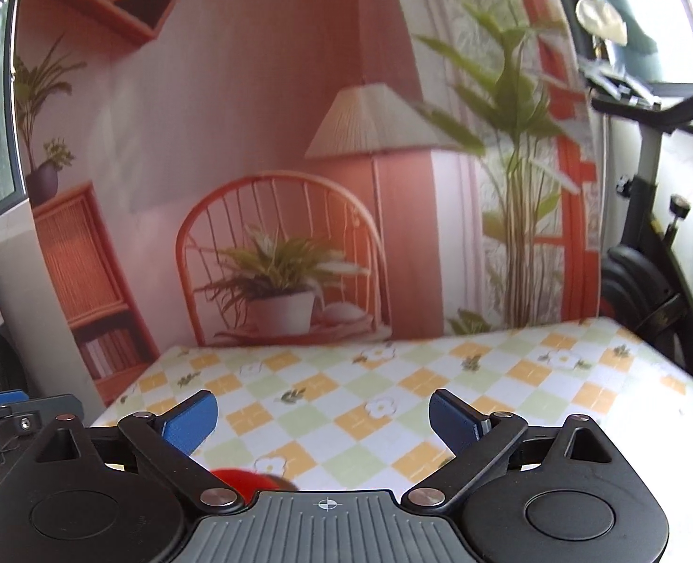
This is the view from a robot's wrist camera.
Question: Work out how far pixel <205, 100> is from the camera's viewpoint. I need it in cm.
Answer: 54.0

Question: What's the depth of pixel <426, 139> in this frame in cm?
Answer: 59.4

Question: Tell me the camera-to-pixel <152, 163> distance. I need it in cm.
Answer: 56.9

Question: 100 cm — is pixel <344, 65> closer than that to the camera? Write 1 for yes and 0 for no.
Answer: 1

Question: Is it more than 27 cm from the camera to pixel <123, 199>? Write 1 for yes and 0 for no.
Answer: 1

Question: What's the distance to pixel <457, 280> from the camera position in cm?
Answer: 69.3

